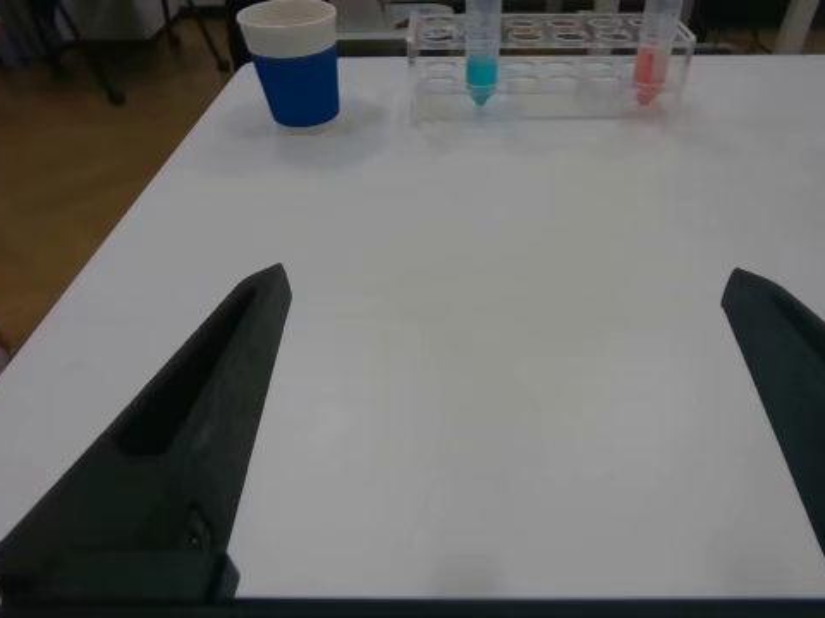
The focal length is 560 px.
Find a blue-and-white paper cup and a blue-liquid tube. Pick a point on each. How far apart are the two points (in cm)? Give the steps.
Blue-and-white paper cup: at (303, 67), depth ≈ 43.8 cm
Blue-liquid tube: at (478, 71), depth ≈ 46.8 cm
Gap across the image ≈ 14.0 cm
Depth gap = 46.8 − 43.8 = 3.0 cm
Total distance = √(gap across the image² + depth gap²) = √(14.0² + 3.0²) = 14.3 cm
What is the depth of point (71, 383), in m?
0.286
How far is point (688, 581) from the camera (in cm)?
21.6
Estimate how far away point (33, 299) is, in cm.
137.8
